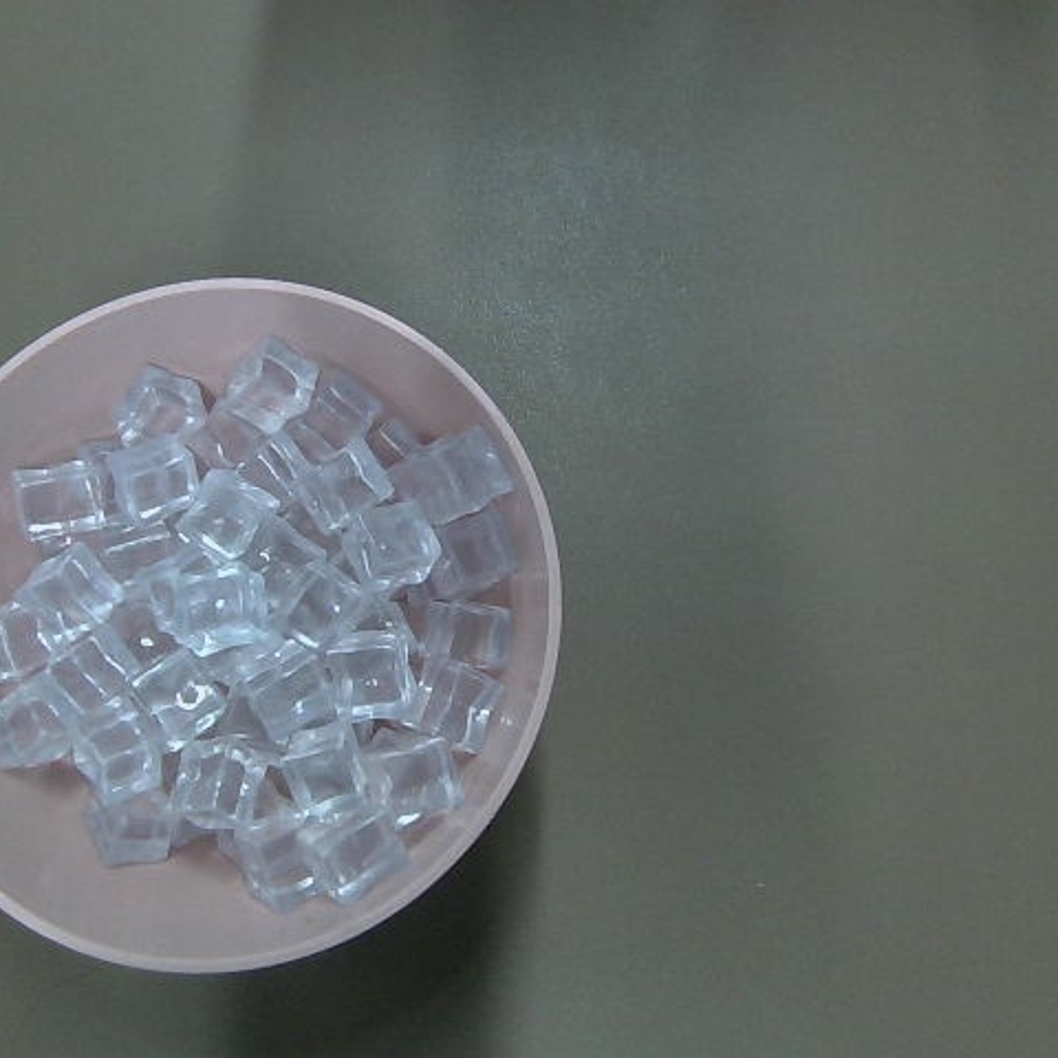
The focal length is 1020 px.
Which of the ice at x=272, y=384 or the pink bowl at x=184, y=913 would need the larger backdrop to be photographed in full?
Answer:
the pink bowl
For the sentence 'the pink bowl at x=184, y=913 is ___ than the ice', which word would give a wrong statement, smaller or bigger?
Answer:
smaller
